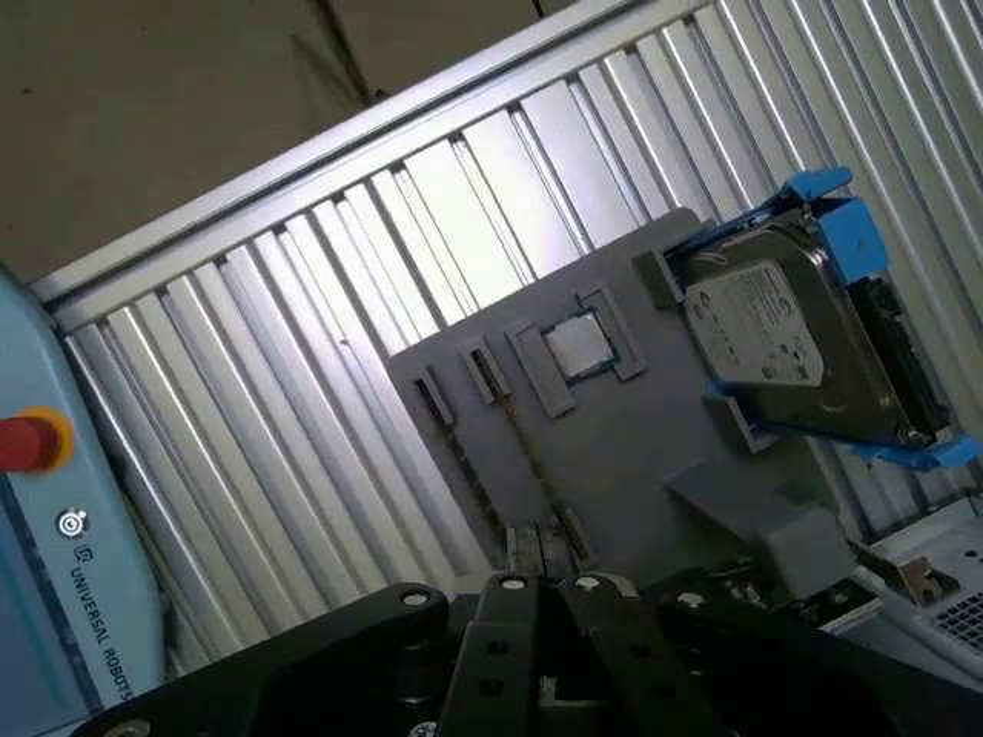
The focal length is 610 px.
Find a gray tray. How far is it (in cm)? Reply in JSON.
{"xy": [615, 446], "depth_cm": 36.3}
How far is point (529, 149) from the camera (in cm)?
36.4
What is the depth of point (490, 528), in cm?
36.5
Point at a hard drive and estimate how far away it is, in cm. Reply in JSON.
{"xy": [784, 340], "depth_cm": 26.5}
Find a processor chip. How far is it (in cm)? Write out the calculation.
Position in the image: (582, 350)
Edges: (566, 321), (592, 372)
Span in the image = sqrt((592 - 566)**2 + (372 - 321)**2) = 57 px
Actual span ~ 3.3 cm
Distance from the camera = focal length * actual span / span in the image = 610 * 3.3 / 57 = 35.3 cm
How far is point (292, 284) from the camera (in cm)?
36.2
